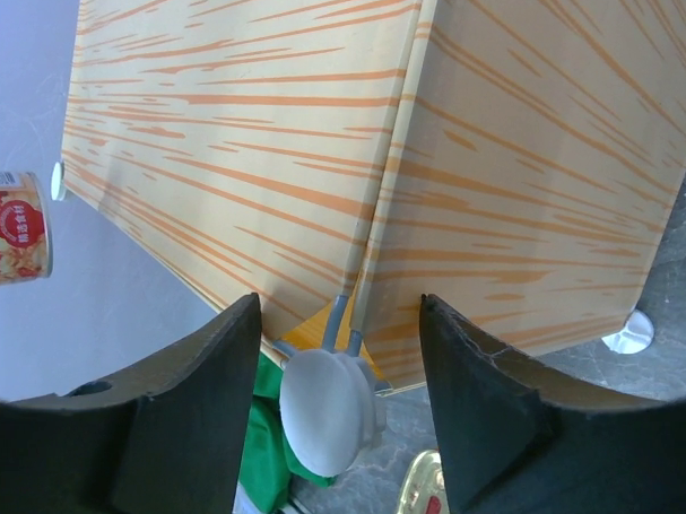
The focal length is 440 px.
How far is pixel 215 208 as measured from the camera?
182 mm

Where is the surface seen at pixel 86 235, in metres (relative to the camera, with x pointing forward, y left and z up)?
(0.573, 0.335, 0.028)

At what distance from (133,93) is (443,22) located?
0.22 m

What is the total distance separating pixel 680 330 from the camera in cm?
31.5

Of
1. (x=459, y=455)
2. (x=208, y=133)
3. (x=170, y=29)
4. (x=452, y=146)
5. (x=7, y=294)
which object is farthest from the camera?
(x=7, y=294)

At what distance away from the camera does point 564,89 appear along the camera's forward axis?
16.5 centimetres

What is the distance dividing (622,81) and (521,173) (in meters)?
0.09

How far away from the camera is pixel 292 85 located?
0.490 feet

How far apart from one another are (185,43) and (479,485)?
0.22m

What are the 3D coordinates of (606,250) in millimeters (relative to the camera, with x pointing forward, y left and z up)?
(245, -147, 4)

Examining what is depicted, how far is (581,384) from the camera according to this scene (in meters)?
0.08

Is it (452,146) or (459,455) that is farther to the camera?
(452,146)

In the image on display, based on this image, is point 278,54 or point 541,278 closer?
point 278,54

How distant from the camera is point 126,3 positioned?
0.29 m

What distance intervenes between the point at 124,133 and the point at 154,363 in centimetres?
23.2

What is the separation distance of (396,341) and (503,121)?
8.0cm

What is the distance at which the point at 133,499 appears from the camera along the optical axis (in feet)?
0.21

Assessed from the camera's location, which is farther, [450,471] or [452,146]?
[452,146]

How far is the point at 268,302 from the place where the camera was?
0.492 ft

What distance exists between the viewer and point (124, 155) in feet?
0.89

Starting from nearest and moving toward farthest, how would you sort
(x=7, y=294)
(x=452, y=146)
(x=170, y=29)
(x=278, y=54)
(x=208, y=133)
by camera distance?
(x=452, y=146)
(x=278, y=54)
(x=208, y=133)
(x=170, y=29)
(x=7, y=294)

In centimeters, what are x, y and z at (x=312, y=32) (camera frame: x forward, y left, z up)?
(14.3, 1.0, 7.3)

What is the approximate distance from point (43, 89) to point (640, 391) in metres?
0.67
